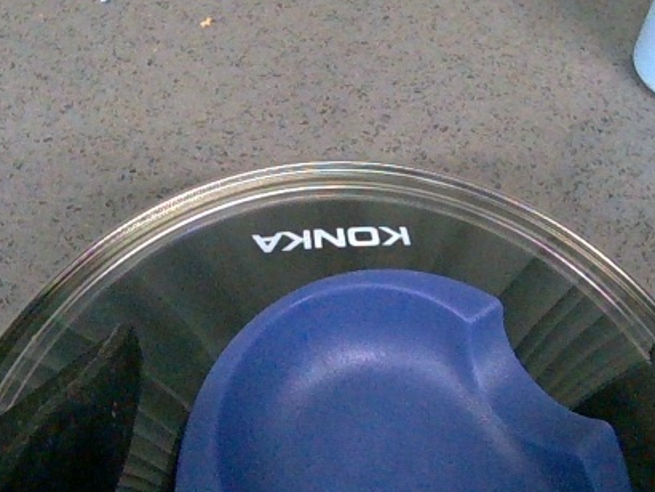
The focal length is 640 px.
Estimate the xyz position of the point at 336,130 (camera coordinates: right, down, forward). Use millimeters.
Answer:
(4, -53, 288)

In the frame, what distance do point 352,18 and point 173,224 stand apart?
216mm

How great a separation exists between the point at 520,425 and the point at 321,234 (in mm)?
74

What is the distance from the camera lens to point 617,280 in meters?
0.159

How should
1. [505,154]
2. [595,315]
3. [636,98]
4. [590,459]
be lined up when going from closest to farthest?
[590,459] → [595,315] → [505,154] → [636,98]

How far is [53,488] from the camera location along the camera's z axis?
0.253 feet

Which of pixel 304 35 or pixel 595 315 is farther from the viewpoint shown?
pixel 304 35

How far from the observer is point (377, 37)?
1.060ft

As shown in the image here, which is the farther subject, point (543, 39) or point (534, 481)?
point (543, 39)

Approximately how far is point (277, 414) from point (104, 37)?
273 mm

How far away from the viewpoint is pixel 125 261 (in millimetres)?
149

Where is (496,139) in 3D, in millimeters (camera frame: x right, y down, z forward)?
(78, -49, 291)

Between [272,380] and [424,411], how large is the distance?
0.023 meters

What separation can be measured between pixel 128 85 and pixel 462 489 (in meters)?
0.258

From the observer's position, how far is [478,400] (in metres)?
0.095

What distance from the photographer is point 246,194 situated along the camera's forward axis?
6.22 inches

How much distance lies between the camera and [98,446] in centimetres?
8.7

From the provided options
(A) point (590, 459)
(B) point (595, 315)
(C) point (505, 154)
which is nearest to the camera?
(A) point (590, 459)

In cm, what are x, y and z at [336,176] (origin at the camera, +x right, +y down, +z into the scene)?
(0.2, -1.8, 16.5)

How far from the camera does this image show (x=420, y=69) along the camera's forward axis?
1.027 feet

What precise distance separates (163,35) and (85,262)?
0.201 meters

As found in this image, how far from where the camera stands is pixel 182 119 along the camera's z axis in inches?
11.27

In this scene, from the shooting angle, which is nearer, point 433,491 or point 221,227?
point 433,491
